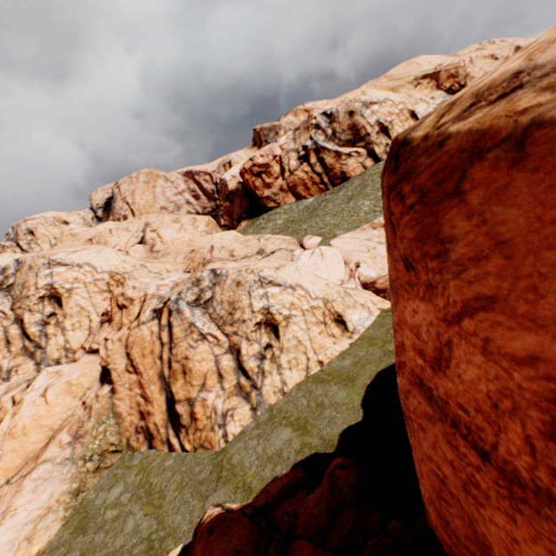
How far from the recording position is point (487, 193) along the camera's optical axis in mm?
1535

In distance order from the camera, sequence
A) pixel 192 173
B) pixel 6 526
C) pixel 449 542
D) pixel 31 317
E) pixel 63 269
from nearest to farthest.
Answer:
pixel 449 542 → pixel 6 526 → pixel 31 317 → pixel 63 269 → pixel 192 173

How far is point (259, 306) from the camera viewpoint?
617 inches

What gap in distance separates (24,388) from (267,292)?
18176 mm

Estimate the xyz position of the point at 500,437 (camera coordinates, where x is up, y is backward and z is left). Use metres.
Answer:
(-0.93, -1.69, -1.30)

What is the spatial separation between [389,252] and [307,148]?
53.9 metres

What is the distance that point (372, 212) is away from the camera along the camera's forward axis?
110ft

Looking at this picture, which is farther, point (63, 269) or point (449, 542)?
point (63, 269)

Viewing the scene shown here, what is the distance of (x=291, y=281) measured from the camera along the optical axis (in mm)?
16941

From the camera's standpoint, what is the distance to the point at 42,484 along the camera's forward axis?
14450 mm

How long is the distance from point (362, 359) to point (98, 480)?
15364 millimetres

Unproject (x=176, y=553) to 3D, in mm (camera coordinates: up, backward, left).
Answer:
(-9303, -9745, 3418)

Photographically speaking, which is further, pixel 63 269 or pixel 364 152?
pixel 364 152

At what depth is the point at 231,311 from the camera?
15910 millimetres

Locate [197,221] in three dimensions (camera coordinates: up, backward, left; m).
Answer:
(9.88, -49.92, 14.08)

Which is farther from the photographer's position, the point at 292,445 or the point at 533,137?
the point at 292,445

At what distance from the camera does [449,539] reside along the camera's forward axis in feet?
10.1

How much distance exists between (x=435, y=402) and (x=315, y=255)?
67.4ft

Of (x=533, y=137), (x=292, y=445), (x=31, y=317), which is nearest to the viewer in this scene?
(x=533, y=137)

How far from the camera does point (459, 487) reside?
2.35m

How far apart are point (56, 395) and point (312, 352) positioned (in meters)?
16.7

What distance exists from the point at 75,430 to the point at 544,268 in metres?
20.7

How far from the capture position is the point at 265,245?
32967 millimetres
